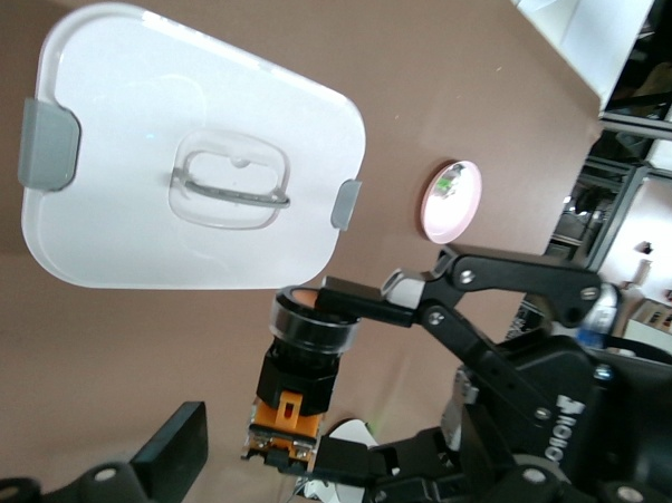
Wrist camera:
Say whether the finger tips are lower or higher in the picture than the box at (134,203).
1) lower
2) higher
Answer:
1) lower
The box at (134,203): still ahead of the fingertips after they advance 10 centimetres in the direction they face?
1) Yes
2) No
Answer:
1) Yes
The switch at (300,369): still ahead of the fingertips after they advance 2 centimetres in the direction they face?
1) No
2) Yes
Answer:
1) No
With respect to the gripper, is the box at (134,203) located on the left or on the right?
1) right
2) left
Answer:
2) left
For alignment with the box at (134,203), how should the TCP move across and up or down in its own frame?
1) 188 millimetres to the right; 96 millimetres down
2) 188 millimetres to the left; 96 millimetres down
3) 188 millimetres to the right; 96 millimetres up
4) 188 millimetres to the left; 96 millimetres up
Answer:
4) 188 millimetres to the left; 96 millimetres up
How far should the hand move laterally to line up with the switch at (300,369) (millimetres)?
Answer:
13 millimetres to the left.
